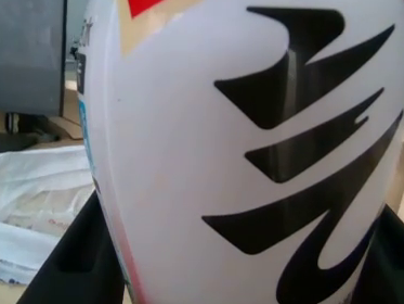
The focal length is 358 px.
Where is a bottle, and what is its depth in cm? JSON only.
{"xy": [248, 168], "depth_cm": 5.9}
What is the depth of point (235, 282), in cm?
6.9
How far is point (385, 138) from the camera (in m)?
0.064
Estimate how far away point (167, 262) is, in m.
0.069
